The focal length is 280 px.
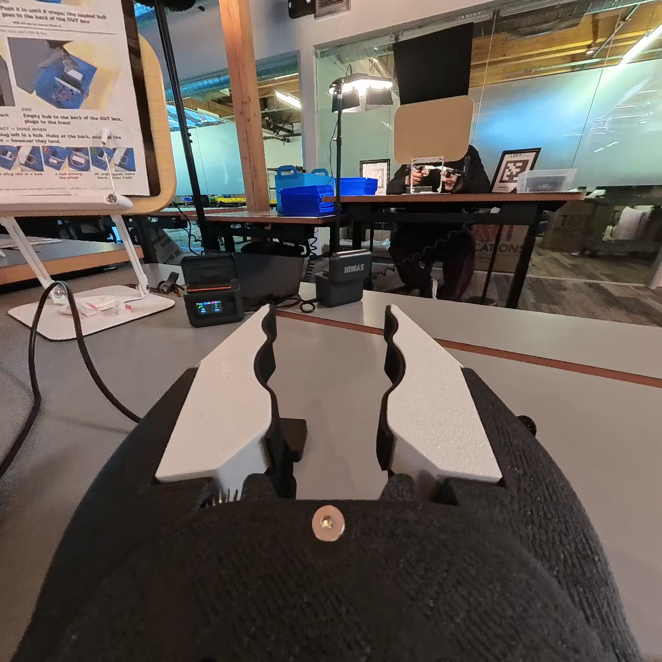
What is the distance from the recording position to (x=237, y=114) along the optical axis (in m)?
2.503

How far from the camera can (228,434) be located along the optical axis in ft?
0.232

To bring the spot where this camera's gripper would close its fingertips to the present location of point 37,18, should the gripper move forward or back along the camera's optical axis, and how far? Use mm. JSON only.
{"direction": "forward", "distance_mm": 194}

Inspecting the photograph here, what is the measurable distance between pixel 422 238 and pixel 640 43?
2.784 m

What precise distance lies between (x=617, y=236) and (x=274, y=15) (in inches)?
177.66

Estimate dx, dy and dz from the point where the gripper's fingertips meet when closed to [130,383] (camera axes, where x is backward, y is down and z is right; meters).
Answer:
(-0.125, 0.066, -0.201)

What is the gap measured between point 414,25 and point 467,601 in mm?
4215

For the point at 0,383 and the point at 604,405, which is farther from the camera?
the point at 0,383

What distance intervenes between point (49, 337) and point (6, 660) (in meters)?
0.367

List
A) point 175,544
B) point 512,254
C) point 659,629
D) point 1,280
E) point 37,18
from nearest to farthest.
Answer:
point 175,544 < point 659,629 < point 37,18 < point 1,280 < point 512,254

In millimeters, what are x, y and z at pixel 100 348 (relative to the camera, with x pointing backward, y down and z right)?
(-345, 21, -287)

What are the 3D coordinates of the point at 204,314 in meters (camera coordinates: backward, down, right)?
(-0.388, -0.022, -0.176)

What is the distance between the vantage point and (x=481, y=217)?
132.9 cm

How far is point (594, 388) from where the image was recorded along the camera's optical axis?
26.3cm

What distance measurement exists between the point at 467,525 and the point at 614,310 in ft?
10.623

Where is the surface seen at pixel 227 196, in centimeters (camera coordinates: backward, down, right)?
(-441.9, -214.2, -164.3)

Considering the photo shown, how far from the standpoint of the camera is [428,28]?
2792 mm

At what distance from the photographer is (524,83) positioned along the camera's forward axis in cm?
263.6

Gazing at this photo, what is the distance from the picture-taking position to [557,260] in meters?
3.788

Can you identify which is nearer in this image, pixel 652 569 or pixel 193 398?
pixel 193 398

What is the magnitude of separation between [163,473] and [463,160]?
2.011 meters

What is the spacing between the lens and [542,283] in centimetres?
297.3

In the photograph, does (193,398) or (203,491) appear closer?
(203,491)

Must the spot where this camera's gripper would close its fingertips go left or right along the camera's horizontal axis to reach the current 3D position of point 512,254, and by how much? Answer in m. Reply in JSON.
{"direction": "right", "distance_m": 2.165}

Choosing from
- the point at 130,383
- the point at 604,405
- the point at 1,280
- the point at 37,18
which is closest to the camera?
the point at 604,405

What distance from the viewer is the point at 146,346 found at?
34.6 centimetres

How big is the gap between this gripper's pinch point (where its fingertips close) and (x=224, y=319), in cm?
29.0
